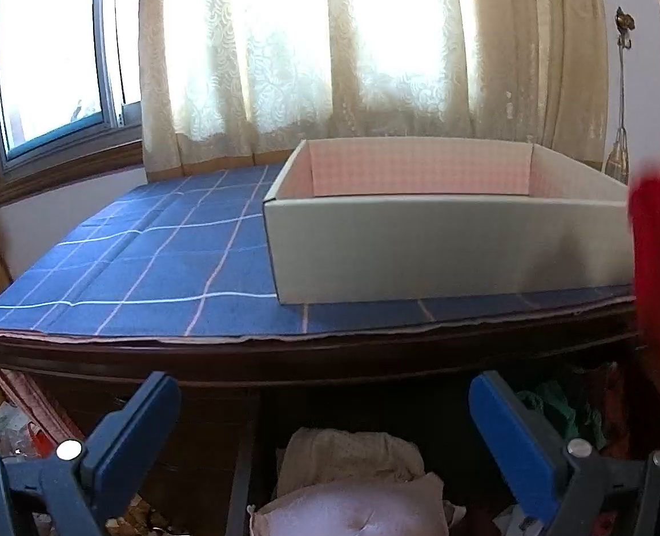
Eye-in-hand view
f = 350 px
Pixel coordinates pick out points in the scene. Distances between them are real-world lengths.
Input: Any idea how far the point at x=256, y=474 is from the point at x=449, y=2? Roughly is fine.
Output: Around 32 in.
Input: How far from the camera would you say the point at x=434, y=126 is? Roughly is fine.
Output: Around 27 in.
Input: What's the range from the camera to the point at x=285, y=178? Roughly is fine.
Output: Around 11 in.
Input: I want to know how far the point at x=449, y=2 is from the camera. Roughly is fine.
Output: Around 21 in.
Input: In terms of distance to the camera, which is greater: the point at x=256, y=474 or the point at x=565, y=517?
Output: The point at x=256, y=474.
